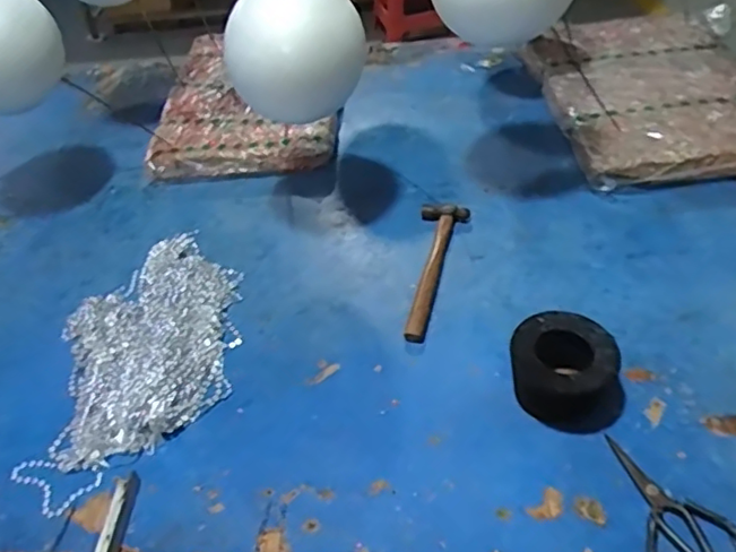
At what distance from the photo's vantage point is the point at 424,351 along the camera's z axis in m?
0.869

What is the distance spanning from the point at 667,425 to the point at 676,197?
44.5 cm

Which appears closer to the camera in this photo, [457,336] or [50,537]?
[50,537]

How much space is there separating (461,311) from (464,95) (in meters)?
0.629

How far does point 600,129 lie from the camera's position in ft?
3.694

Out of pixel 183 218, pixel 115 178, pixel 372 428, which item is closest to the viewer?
pixel 372 428

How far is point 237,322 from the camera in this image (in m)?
0.940

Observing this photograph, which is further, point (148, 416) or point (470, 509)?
point (148, 416)

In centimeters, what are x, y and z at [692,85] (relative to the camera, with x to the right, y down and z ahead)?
(58.6, -34.5, 121.2)

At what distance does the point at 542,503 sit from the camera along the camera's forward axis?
2.303 ft

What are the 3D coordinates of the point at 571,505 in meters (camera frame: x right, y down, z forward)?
(0.215, 0.243, 0.701)

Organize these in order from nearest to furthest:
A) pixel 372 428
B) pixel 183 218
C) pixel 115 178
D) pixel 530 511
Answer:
pixel 530 511 < pixel 372 428 < pixel 183 218 < pixel 115 178

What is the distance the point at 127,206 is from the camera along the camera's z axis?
47.73 inches

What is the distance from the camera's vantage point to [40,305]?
1072 millimetres

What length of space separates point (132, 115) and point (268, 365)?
1004 mm

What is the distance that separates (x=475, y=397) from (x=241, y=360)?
322 millimetres

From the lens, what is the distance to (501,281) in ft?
3.146

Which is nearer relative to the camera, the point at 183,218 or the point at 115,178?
the point at 183,218

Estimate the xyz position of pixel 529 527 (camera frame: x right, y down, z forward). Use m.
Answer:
(0.167, 0.262, 0.684)

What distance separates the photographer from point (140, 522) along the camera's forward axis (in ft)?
2.387

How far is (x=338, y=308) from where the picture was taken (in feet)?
3.101

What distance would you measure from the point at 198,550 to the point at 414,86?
106.6cm

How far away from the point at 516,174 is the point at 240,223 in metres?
0.491
